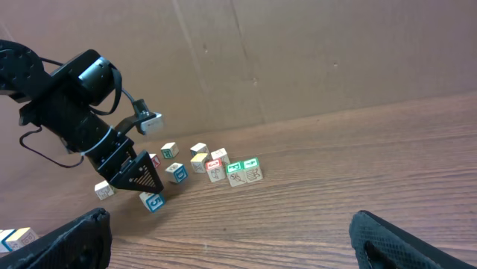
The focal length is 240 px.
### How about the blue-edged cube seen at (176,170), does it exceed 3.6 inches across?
no

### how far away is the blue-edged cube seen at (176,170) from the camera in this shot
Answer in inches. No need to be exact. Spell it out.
twenty inches

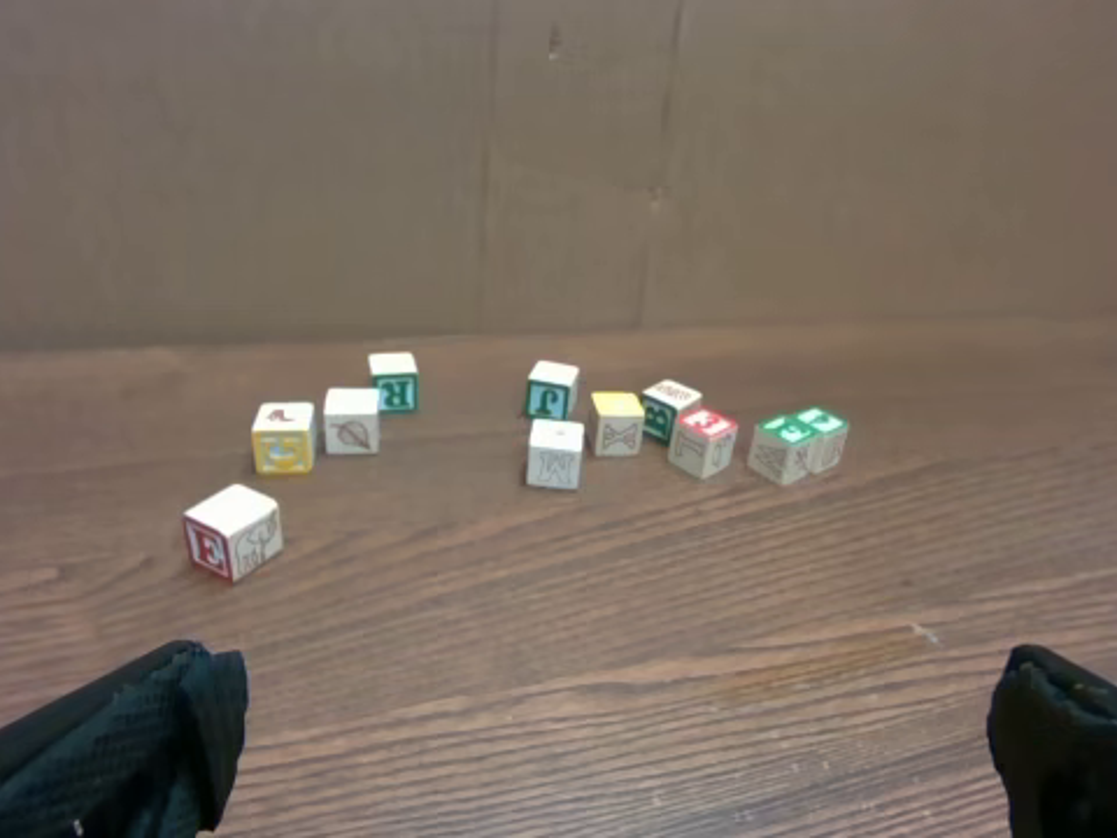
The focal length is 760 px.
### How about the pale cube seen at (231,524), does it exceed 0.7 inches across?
yes

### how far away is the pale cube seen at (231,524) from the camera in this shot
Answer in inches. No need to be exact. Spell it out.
thirteen inches

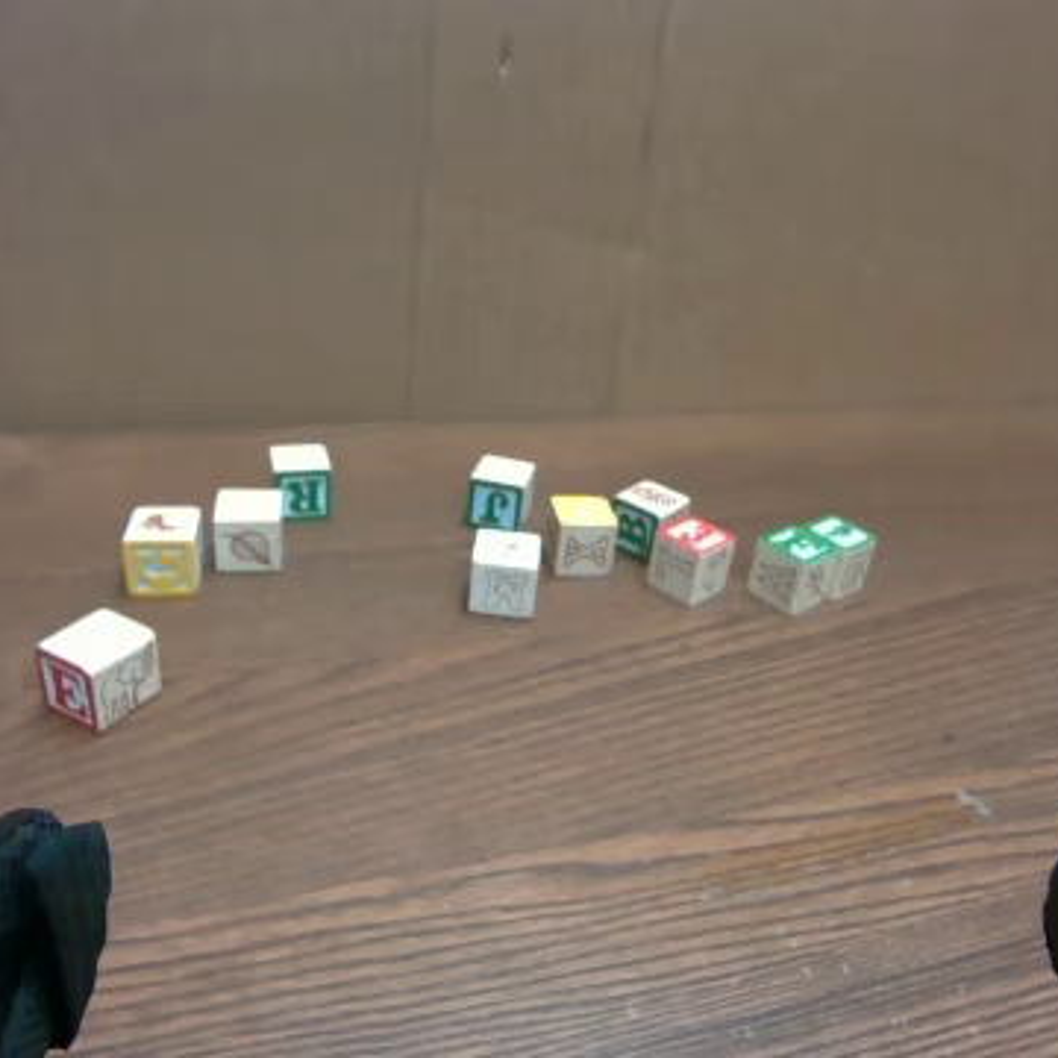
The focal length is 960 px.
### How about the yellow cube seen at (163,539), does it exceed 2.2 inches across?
no

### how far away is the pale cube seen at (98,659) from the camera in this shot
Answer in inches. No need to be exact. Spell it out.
thirteen inches

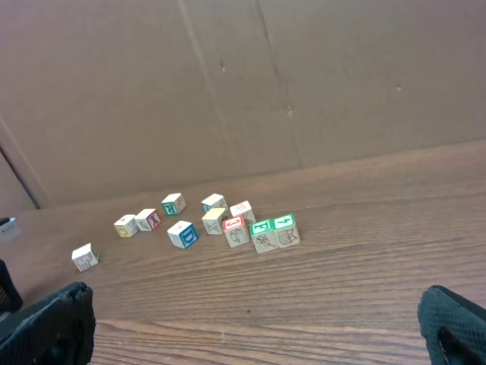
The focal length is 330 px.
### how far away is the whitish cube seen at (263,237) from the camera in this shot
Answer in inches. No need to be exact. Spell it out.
seventeen inches

